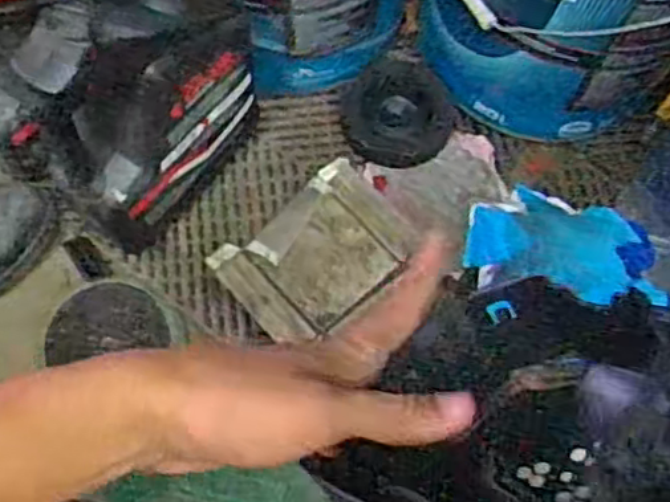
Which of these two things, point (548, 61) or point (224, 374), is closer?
point (224, 374)

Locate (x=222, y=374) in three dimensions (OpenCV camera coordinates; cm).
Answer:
(-4.6, 5.0, 34.1)

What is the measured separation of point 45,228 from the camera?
829mm

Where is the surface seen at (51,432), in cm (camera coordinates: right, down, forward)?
(-10.9, 7.0, 32.0)

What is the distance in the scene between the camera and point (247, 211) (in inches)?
34.45

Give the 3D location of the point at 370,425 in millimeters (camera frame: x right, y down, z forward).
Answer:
(14, 71, 340)

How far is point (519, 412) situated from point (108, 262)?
1.745 feet

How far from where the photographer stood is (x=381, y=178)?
2.909 feet

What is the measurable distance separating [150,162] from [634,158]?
47.9 centimetres

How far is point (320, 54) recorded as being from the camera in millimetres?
867

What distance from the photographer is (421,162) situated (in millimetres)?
891

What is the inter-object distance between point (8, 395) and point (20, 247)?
0.542m

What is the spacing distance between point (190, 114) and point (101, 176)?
0.100 metres

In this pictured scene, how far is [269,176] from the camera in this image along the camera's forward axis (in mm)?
895

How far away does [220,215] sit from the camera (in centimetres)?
87.3

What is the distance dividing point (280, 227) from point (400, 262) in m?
0.127

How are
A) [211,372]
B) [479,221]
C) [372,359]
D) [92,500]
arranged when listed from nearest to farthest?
[211,372] < [372,359] < [479,221] < [92,500]

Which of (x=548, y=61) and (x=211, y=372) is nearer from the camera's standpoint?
(x=211, y=372)

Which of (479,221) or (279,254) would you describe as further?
(279,254)

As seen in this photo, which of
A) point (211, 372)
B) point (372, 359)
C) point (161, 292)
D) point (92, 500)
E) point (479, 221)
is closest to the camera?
point (211, 372)

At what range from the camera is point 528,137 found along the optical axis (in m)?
0.901

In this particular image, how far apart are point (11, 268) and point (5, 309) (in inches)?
1.64

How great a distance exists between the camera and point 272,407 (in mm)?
335
